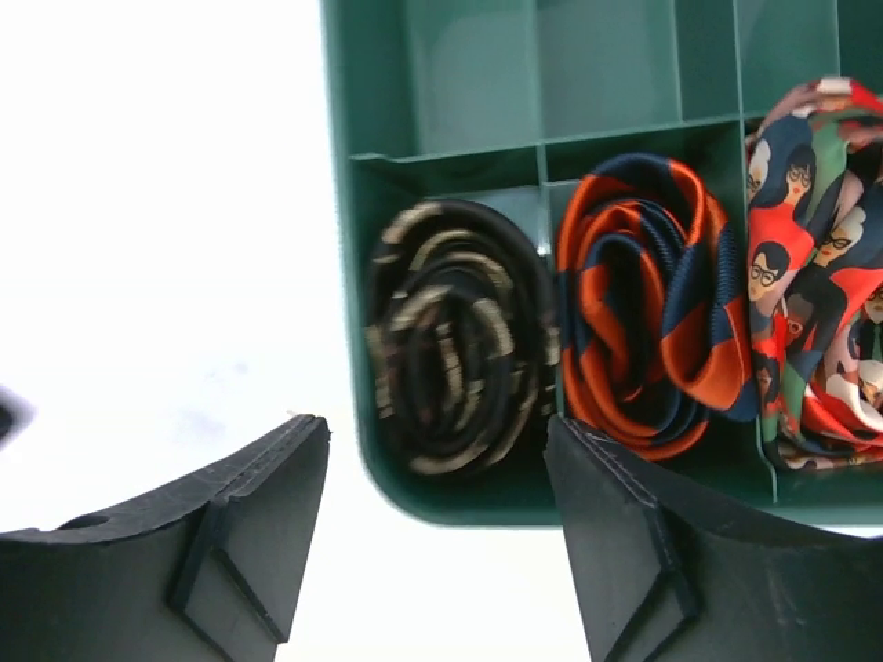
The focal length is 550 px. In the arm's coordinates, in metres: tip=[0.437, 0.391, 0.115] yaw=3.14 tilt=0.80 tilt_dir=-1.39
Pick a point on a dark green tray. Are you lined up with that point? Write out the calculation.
Dark green tray: pixel (351, 262)
Where the gripper would land, going straight down: (442, 382)
Gap right in the image ≈ -0.028 m
Gap up in the image ≈ 0.037 m
Image right, in the arm's axes = (cos(yaw), sin(yaw)) = (cos(3.14), sin(3.14)) = (-1.000, 0.002)
Image up, in the arm's axes = (-sin(yaw), cos(yaw)) = (-0.002, -1.000)
Move = gap right · image right + gap up · image up = -0.028 · (-1.000, 0.002) + 0.037 · (-0.002, -1.000) = (0.028, -0.037) m
Target = tip + move = (0.437, 0.391) + (0.028, -0.037) = (0.465, 0.354) m
Length of the move = √(0.028² + (-0.037)²) = 0.046 m
Lined up (within 0.02 m)? 0.046 ≥ 0.02, so no
